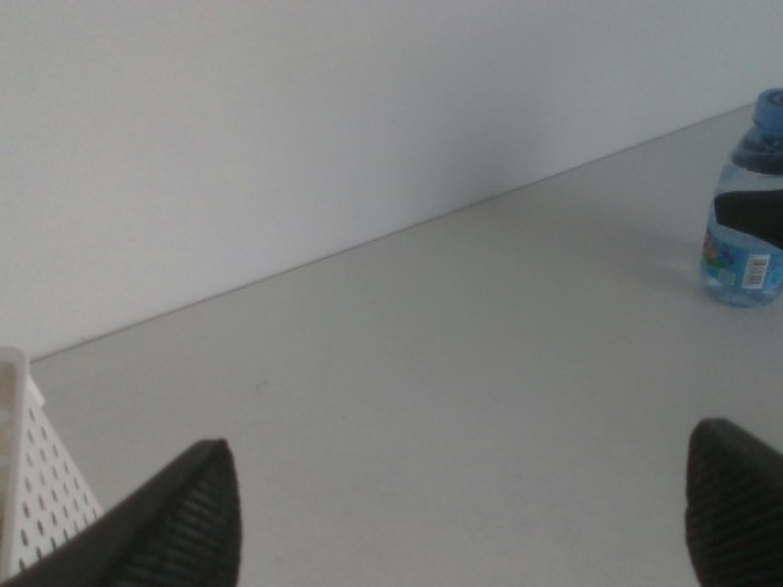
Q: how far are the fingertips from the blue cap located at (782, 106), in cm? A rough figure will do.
44 centimetres in a straight line.
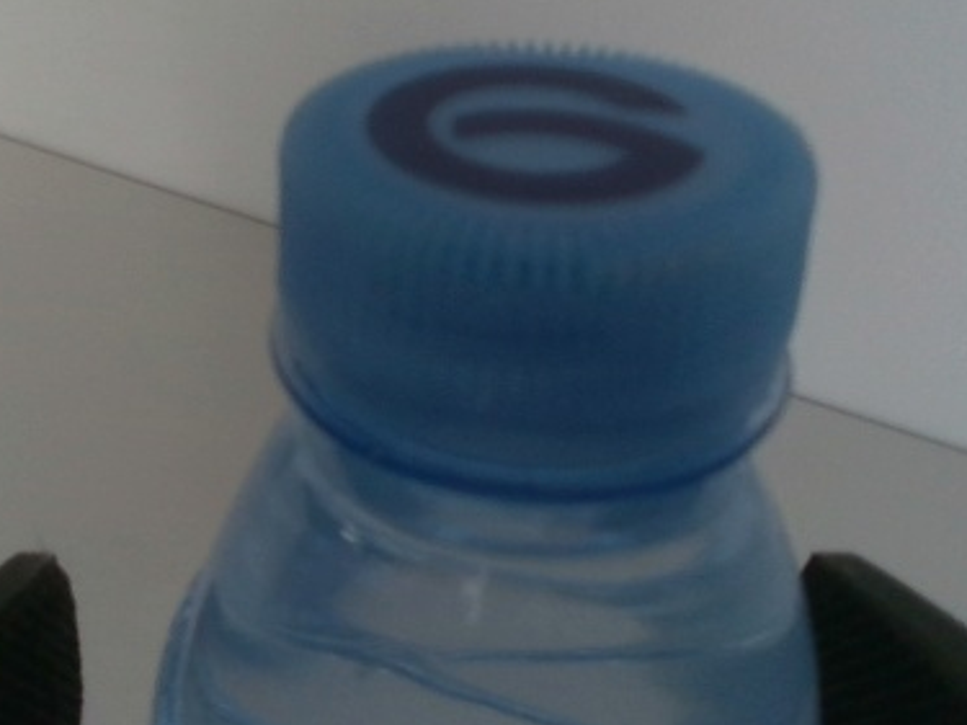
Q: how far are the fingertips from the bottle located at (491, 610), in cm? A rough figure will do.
15 centimetres in a straight line.
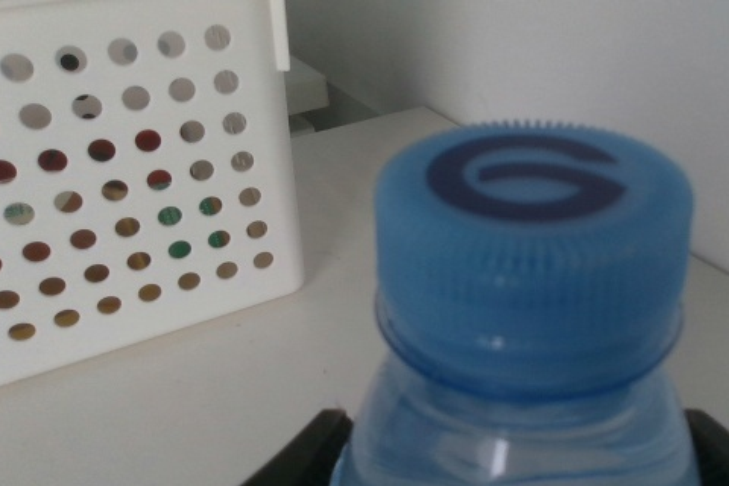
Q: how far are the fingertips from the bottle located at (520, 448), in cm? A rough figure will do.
14 centimetres in a straight line.
